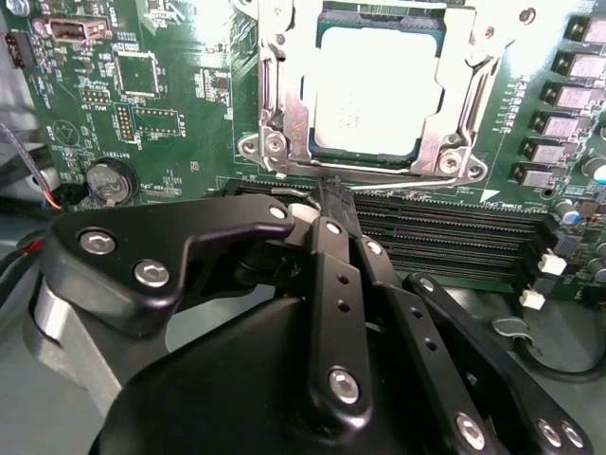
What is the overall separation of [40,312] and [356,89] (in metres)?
0.114

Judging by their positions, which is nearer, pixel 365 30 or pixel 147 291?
pixel 147 291

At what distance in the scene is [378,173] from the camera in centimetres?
15.7

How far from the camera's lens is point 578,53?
0.121 metres

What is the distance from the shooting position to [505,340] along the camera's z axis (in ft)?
0.550

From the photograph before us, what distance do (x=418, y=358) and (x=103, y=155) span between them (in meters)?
0.160

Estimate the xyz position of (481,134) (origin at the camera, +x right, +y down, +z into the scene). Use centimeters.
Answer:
(6.9, -3.5, 14.4)

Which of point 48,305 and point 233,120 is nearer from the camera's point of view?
point 48,305

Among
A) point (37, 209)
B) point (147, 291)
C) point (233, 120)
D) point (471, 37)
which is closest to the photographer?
point (147, 291)

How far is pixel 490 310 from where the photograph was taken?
0.596 ft

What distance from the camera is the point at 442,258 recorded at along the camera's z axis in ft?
0.574

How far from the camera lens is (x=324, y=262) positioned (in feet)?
0.320

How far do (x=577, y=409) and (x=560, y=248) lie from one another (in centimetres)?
6.2

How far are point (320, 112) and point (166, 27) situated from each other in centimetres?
6.5

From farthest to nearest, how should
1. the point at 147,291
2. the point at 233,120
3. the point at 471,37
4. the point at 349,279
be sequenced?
the point at 233,120 → the point at 471,37 → the point at 349,279 → the point at 147,291

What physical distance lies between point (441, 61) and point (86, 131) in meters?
0.149

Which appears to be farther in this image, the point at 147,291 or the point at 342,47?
the point at 342,47

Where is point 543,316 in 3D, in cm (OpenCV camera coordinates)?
(11.6, 4.4, 17.8)

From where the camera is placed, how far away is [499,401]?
0.086 m

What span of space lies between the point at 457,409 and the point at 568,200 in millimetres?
127

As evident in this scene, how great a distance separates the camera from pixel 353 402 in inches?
2.46

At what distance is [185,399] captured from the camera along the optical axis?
0.058m

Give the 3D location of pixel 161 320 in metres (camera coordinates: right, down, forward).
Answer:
(-0.027, 0.019, 0.072)
